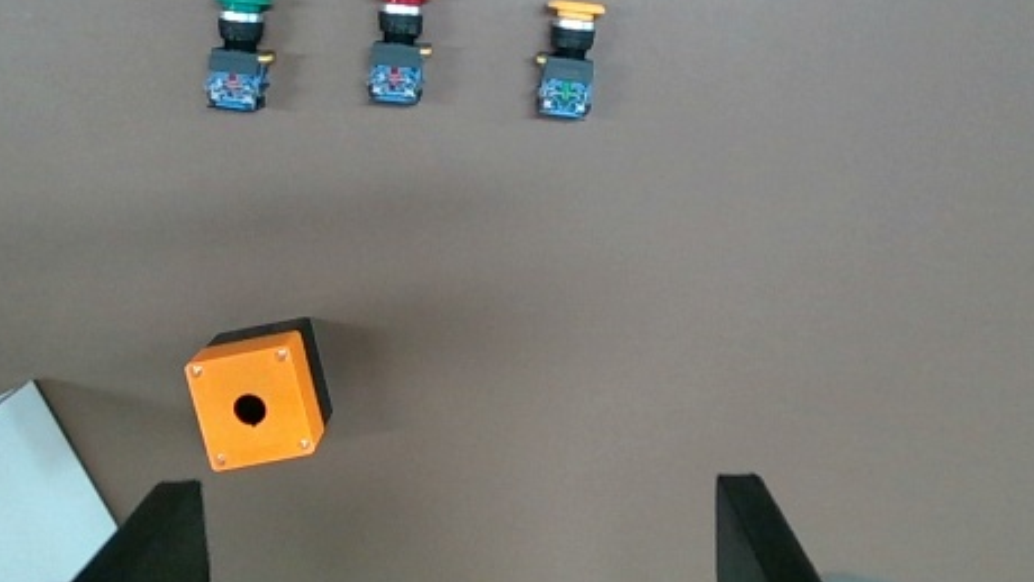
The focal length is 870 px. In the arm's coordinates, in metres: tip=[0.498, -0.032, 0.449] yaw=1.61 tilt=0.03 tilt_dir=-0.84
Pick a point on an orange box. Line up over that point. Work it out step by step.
Orange box: at (255, 380)
Going straight down, the gripper lands at: (511, 174)
Error right in the picture ~ -0.169 m
Error up in the picture ~ -0.126 m
Picture right, in the arm's axes = (cos(yaw), sin(yaw)) = (cos(1.61), sin(1.61)) = (-0.039, 0.999)
Picture up, in the arm's axes = (-sin(yaw), cos(yaw)) = (-0.999, -0.039)
Move = error right * picture right + error up * picture up = -0.169 * (-0.039, 0.999) + (-0.126) * (-0.999, -0.039) = (0.132, -0.164) m
New position = tip + move = (0.498, -0.032) + (0.132, -0.164) = (0.630, -0.196) m
Distance to move = sqrt(0.132**2 + (-0.164)**2) = 0.211 m
Already lined up (within 0.02 m)? 0.211 >= 0.02, so no
